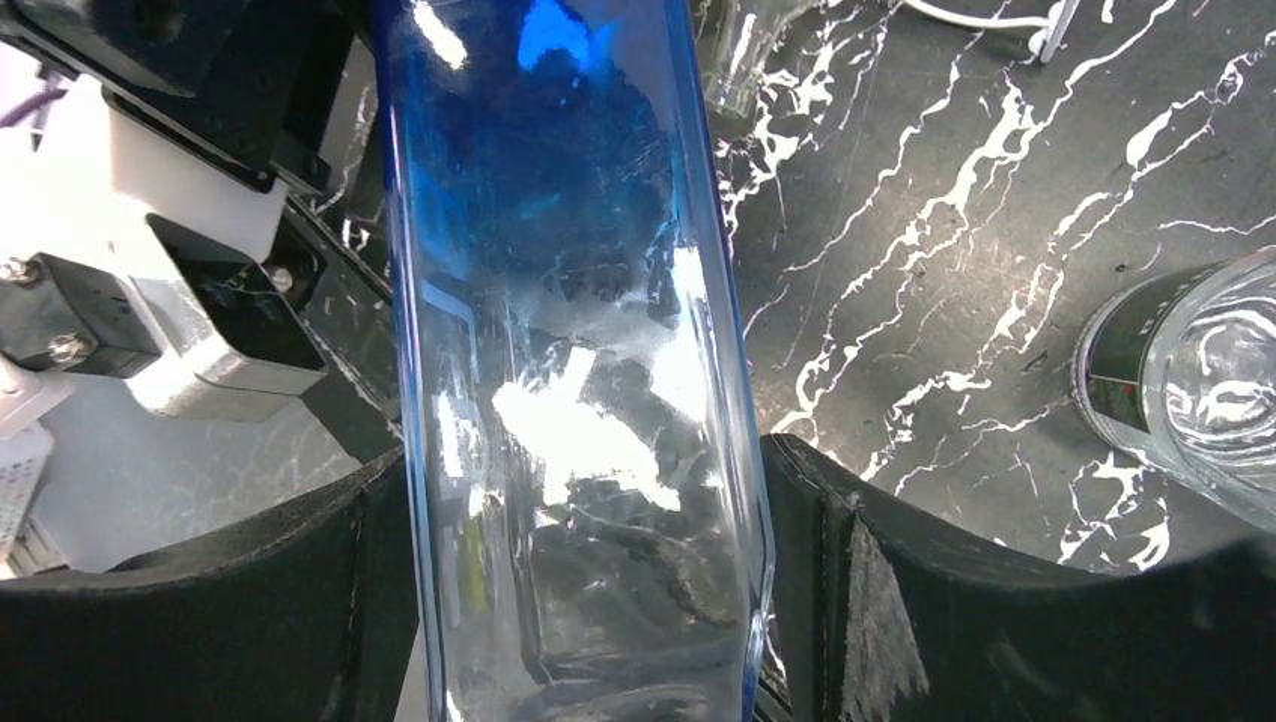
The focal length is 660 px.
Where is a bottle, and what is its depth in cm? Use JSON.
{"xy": [592, 522], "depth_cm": 10.2}
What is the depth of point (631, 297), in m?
0.106
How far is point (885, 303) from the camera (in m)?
0.355
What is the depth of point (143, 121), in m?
0.133
